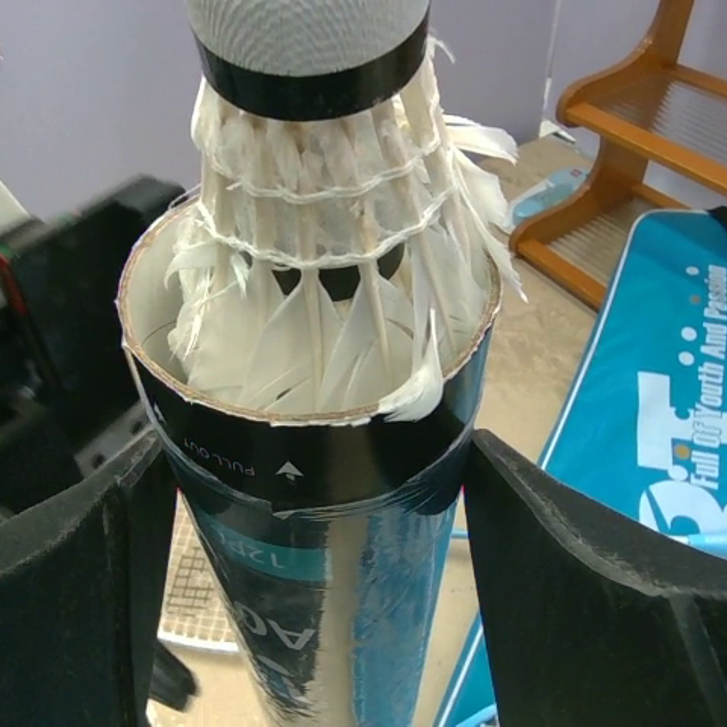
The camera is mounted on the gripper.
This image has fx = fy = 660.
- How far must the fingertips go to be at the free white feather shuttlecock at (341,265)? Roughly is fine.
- 7 centimetres.
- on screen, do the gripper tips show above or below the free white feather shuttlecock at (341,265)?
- Below.
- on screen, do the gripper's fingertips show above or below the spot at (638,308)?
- Below.
